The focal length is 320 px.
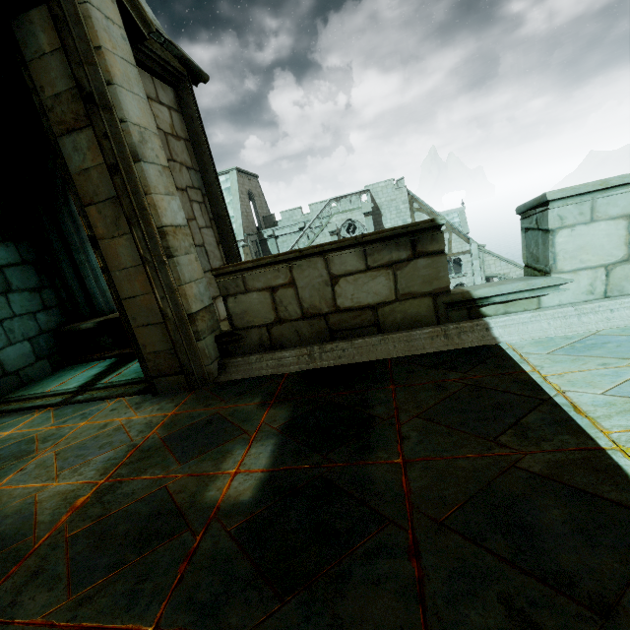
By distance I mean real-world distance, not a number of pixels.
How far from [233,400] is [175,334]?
1.00 m

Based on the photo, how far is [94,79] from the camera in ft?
9.59

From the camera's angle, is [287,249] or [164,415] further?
[287,249]

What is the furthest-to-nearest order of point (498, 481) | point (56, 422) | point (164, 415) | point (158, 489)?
1. point (56, 422)
2. point (164, 415)
3. point (158, 489)
4. point (498, 481)

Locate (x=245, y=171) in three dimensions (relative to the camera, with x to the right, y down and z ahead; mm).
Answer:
(-6919, -14280, 31406)

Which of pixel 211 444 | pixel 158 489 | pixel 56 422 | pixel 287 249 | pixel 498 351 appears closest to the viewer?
pixel 158 489

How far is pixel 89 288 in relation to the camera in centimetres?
611

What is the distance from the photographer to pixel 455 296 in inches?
129

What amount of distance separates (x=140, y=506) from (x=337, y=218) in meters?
27.4

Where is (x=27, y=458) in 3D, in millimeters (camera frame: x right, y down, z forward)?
(-2744, 1365, 3002)

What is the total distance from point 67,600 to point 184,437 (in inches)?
48.3

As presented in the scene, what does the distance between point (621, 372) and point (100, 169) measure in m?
4.70

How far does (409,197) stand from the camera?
29.0m

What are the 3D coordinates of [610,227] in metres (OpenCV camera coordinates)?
(2.68, -0.79, 2.86)

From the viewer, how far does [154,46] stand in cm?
434

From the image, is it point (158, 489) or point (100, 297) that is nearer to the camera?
point (158, 489)

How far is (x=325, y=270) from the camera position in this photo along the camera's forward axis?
11.1ft

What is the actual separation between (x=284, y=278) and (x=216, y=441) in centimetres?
178

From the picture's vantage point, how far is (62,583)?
1633 mm

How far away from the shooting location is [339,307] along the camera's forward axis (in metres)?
3.50

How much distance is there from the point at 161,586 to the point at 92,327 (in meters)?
5.55

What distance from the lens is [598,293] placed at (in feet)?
9.96

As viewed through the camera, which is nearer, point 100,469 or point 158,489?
point 158,489
